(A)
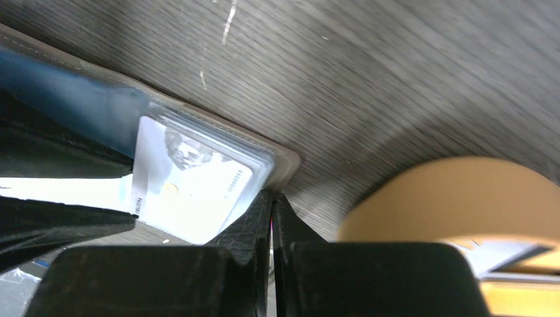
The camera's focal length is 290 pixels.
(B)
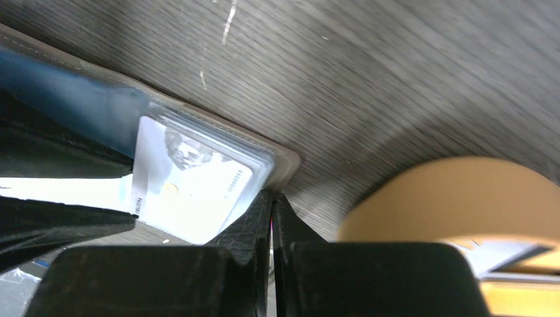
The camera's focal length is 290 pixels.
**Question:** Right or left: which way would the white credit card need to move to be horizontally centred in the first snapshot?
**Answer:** Right

